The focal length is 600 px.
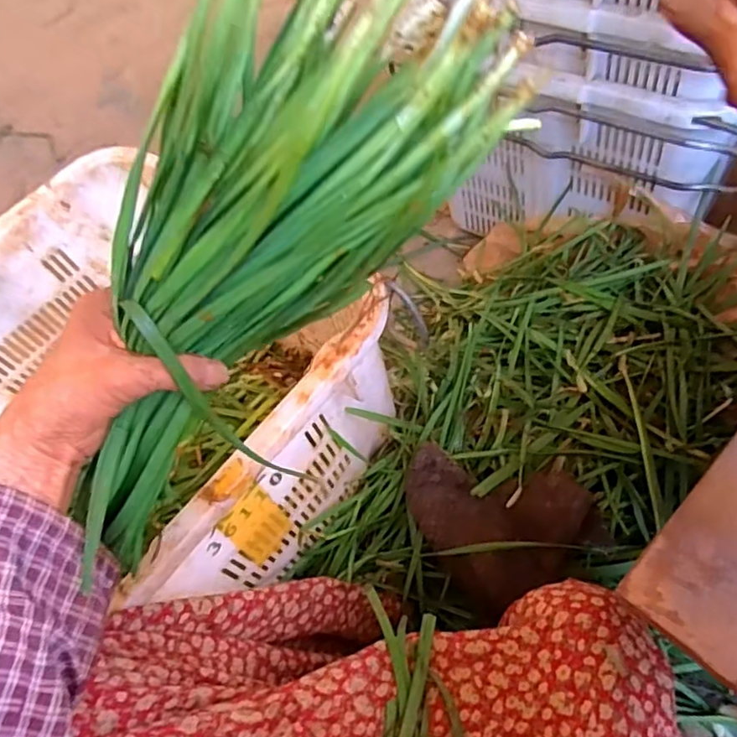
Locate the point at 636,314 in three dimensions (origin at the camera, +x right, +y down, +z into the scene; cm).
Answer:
(36.0, -7.0, 76.1)

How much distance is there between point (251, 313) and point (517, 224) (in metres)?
0.726

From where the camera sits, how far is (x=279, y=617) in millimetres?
549

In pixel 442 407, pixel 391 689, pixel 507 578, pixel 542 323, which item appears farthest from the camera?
pixel 542 323

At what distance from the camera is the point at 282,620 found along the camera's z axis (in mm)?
552

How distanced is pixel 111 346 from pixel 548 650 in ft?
1.168

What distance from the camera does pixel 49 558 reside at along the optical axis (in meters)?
0.332

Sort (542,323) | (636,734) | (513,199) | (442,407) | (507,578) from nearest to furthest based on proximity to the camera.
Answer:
(636,734) → (507,578) → (442,407) → (542,323) → (513,199)

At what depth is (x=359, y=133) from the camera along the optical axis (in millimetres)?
281

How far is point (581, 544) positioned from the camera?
0.609 metres

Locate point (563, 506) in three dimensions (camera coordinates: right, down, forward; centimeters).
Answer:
(21.2, 15.0, 61.2)

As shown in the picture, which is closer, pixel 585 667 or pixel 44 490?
pixel 44 490

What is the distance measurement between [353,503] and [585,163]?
542 mm

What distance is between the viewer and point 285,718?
39.8cm

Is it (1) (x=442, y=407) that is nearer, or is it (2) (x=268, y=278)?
(2) (x=268, y=278)

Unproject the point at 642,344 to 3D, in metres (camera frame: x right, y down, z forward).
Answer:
(0.355, -0.030, 0.733)

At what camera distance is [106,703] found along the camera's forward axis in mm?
356

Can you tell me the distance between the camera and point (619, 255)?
83.3 cm

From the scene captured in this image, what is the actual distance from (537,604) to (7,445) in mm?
369

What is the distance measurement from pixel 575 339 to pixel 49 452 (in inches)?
23.70

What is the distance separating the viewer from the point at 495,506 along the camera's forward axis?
64.0cm

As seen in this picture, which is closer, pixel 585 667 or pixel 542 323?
pixel 585 667

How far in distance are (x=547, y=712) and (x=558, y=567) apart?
23.7 centimetres
